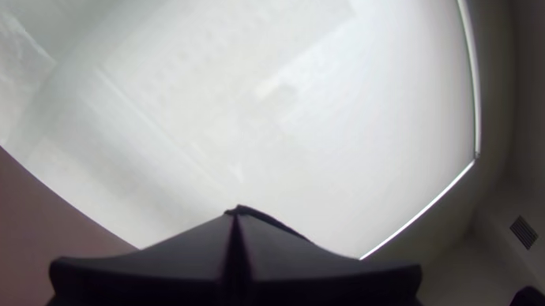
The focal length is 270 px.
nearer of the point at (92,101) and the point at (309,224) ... the point at (92,101)
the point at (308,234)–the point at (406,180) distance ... 0.462 m
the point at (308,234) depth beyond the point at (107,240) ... 0.462 m
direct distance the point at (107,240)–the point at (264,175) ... 0.457 m
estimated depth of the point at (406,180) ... 1.031 m
